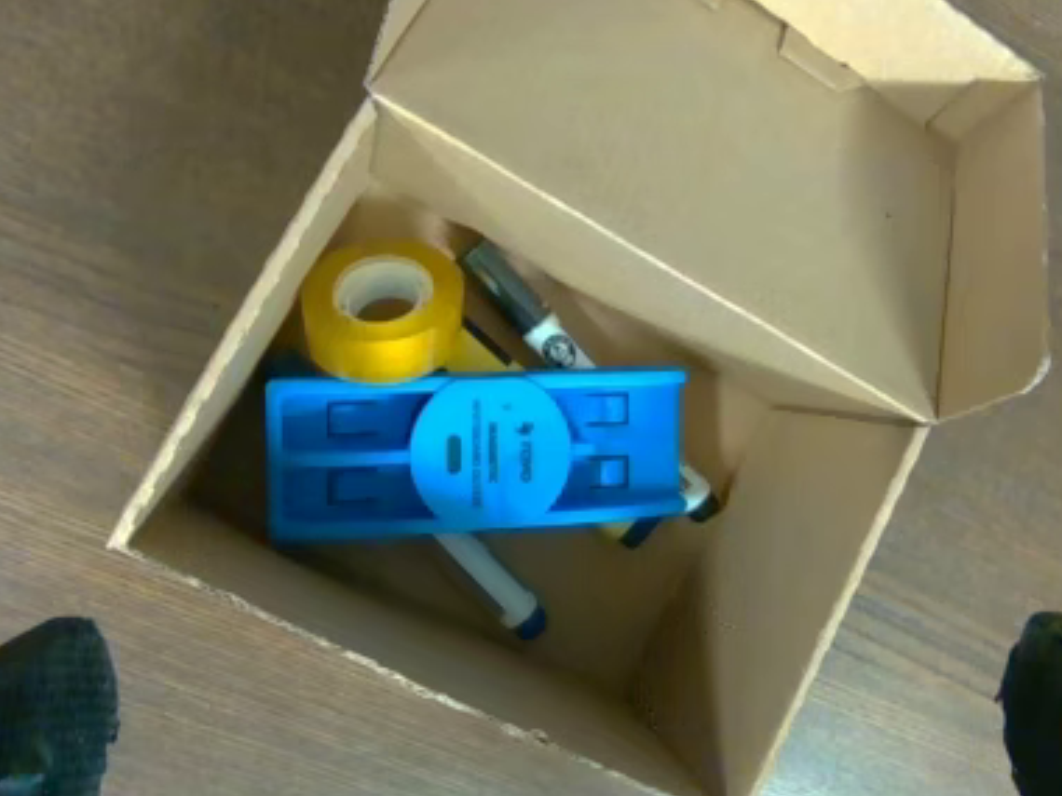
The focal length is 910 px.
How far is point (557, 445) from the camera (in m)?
0.31
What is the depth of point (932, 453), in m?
0.39
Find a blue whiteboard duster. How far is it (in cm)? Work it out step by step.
Location: (515, 451)
Opposite edges: (270, 462), (678, 448)
Apparent size = sqrt((678 - 270)^2 + (462 - 448)^2) = 408 px
True size ≈ 13.8 cm
Depth = focal length * true size / apparent size = 910 * 13.8 / 408 = 30.8 cm
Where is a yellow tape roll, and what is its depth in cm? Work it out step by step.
Location: (373, 347)
Opposite edges: (303, 311), (462, 311)
Apparent size = 462 - 303 = 159 px
True size ≈ 5.2 cm
Depth = focal length * true size / apparent size = 910 * 5.2 / 159 = 29.8 cm
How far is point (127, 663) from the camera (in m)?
0.32
